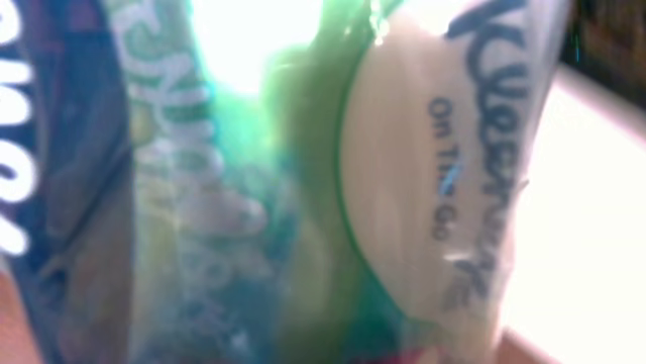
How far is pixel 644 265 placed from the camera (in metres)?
0.421

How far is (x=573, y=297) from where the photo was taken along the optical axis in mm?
507

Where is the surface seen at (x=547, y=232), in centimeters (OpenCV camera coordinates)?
(32.3, 7.3, 46.1)

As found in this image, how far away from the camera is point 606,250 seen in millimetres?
436

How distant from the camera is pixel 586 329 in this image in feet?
1.725

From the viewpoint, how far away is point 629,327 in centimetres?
48.9

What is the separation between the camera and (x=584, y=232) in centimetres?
43.5

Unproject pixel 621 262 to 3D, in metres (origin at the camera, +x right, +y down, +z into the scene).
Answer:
(0.404, 0.110, 0.435)

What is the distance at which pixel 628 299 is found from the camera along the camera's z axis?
1.519ft

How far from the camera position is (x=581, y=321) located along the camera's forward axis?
0.523 m

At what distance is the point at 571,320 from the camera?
1.741 feet

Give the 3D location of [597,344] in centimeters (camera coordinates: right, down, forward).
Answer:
(45.4, 26.8, 53.2)
